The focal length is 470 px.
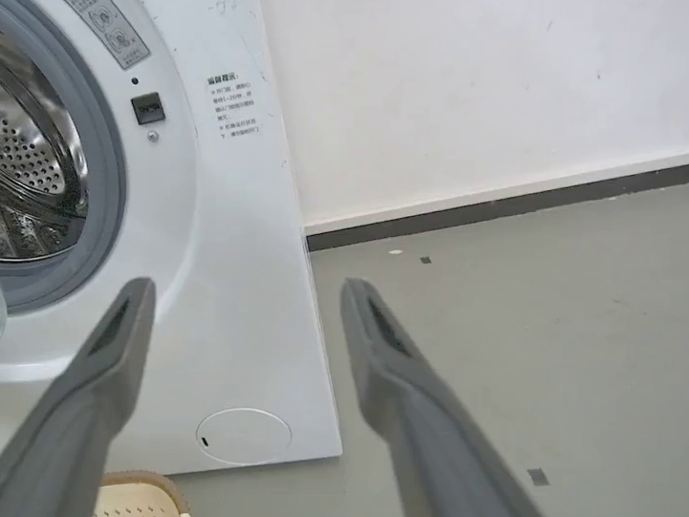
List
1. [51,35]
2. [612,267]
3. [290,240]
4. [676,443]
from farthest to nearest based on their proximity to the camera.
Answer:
[612,267], [676,443], [290,240], [51,35]

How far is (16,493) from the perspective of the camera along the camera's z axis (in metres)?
0.052

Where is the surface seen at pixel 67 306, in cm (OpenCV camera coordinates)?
(-28.1, 4.9, 43.2)

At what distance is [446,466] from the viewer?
0.238 feet

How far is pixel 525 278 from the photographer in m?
0.896

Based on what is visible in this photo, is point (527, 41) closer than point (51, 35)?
No

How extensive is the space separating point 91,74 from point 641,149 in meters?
1.024

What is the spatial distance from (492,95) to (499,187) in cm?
18.9

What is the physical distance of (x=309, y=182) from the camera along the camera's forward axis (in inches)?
36.90

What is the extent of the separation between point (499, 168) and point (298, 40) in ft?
1.517

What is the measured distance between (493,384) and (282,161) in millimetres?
497

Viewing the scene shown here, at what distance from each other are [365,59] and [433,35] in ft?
0.378

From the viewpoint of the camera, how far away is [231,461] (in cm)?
57.4

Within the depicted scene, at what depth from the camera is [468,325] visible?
813 millimetres

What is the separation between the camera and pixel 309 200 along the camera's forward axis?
95.8 centimetres

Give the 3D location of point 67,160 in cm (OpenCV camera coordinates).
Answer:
(-45.7, -16.7, 70.6)

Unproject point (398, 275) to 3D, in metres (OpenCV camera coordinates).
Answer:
(0.097, 0.033, 0.941)

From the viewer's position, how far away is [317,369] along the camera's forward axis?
501mm

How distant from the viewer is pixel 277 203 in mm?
387

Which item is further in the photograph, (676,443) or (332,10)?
(332,10)

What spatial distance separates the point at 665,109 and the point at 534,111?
0.244 m

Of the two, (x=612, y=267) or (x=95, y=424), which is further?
(x=612, y=267)

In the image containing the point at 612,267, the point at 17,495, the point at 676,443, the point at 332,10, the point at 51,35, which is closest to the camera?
the point at 17,495
